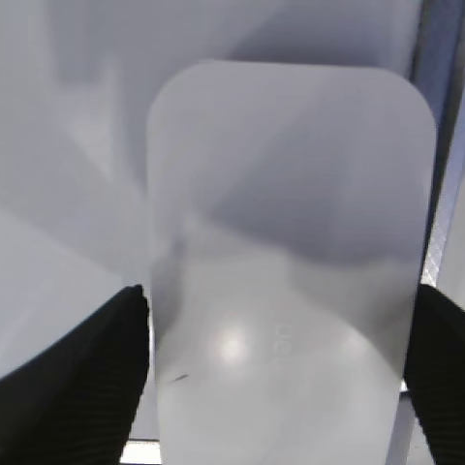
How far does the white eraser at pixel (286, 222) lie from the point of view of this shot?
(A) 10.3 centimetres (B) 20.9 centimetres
A
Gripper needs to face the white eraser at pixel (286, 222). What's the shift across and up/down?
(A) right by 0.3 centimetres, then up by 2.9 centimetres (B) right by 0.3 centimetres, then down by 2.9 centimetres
A
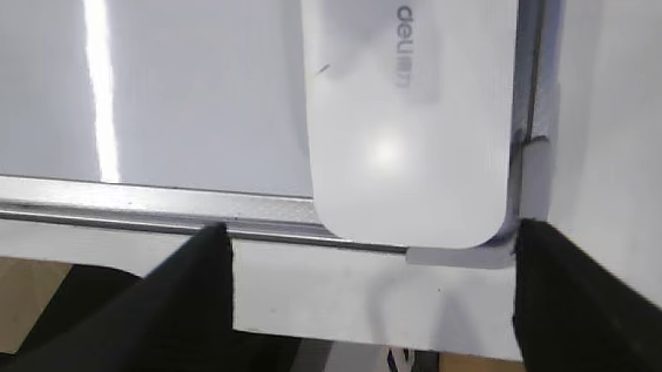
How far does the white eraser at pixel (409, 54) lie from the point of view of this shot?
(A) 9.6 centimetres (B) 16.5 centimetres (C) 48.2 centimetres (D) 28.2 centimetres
B
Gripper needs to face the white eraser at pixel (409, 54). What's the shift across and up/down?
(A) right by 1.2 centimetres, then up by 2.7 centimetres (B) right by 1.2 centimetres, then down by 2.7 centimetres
A
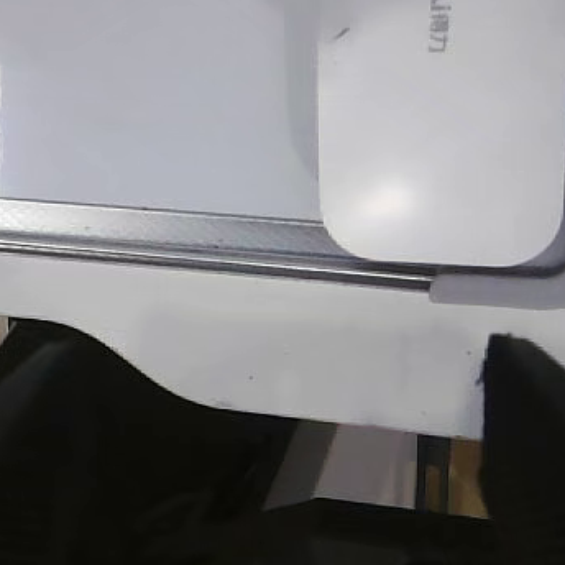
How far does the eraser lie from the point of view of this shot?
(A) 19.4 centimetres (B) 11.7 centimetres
A
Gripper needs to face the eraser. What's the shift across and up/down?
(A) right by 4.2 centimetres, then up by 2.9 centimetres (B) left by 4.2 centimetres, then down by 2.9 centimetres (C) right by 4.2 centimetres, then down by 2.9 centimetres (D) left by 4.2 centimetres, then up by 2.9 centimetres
A
